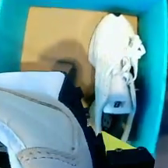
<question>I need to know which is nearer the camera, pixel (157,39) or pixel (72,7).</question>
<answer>Should be pixel (157,39).</answer>
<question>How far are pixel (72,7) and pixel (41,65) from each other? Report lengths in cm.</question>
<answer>15.7 cm</answer>
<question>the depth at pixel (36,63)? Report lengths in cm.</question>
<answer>Roughly 37.7 cm from the viewpoint.</answer>
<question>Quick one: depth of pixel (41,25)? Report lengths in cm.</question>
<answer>Approximately 36.8 cm.</answer>
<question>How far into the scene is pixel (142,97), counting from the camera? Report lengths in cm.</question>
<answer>The depth is 34.0 cm.</answer>
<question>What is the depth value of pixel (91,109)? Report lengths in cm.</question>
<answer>I'd say 38.4 cm.</answer>
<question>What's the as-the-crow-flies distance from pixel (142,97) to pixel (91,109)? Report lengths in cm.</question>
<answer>The distance is about 12.1 cm.</answer>
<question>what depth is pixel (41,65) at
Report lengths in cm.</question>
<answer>I'd say 37.9 cm.</answer>
